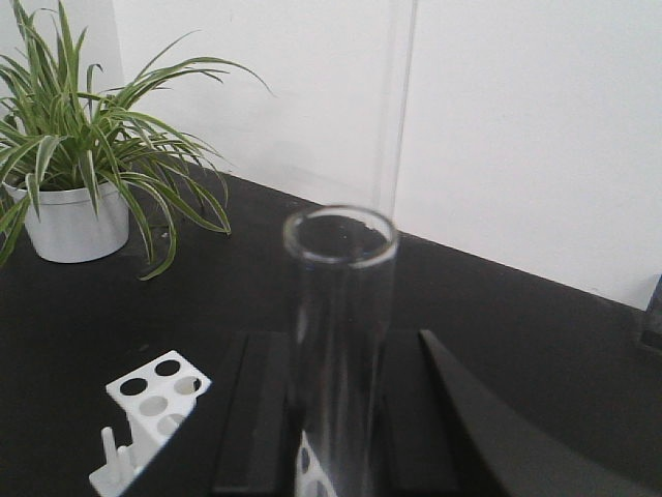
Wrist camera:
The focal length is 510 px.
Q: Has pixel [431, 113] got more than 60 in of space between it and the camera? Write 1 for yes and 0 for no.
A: 0
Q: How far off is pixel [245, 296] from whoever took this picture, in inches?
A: About 29.0 in.
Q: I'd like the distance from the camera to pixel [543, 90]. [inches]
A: About 28.5 in.
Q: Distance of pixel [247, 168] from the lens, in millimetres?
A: About 1108 mm.
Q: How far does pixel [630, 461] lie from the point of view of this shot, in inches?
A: About 20.5 in.
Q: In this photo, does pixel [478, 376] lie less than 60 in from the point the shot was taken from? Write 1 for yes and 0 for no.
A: 1
